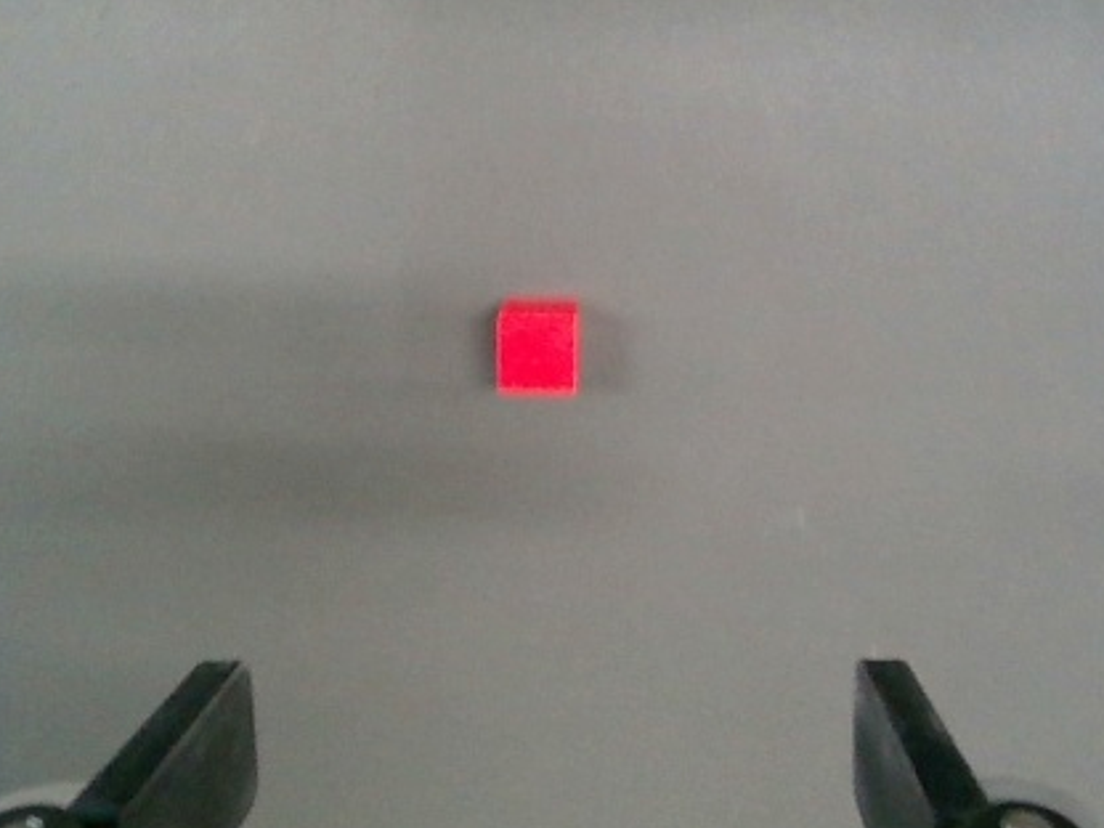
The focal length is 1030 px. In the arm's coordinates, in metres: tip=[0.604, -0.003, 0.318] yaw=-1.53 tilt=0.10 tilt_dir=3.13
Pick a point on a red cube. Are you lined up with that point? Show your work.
Red cube: at (537, 325)
Spot straight below the gripper: (574, 320)
Error right in the picture ≈ -0.017 m
Error up in the picture ≈ -0.002 m
Picture right, in the arm's axes = (cos(yaw), sin(yaw)) = (cos(-1.53), sin(-1.53)) = (0.041, -0.999)
Picture up, in the arm's axes = (-sin(yaw), cos(yaw)) = (0.999, 0.041)
Move = error right × picture right + error up × picture up = -0.017 × (0.041, -0.999) + (-0.002) × (0.999, 0.041) = (-0.003, 0.017) m
New position = tip + move = (0.604, -0.003) + (-0.003, 0.017) = (0.601, 0.014) m
Length of the move = √((-0.003)² + 0.017²) = 0.017 m
Lined up (within 0.02 m)? 0.017 < 0.02, so yes
